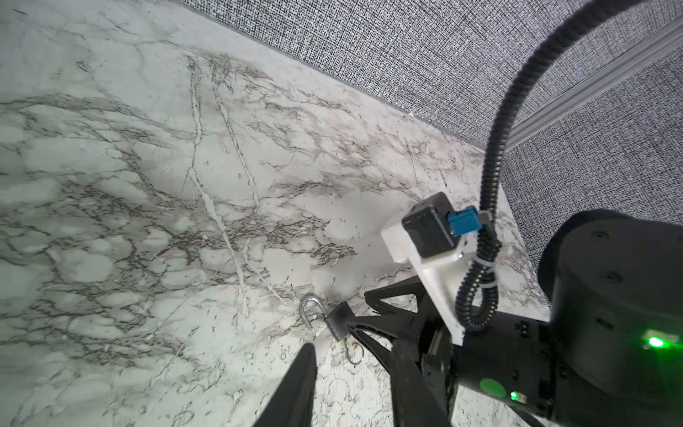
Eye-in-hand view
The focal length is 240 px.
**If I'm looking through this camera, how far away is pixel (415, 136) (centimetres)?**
The camera is separated from pixel (415, 136) by 53.8 centimetres.

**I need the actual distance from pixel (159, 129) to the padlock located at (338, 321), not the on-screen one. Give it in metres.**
From pixel (159, 129) to the padlock located at (338, 321) it is 0.274 metres.

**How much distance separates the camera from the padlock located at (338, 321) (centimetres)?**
The camera is separated from the padlock located at (338, 321) by 27.1 centimetres.

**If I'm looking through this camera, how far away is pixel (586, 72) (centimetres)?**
The z-distance from the camera to pixel (586, 72) is 58.7 centimetres.

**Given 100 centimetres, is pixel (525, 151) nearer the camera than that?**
Yes

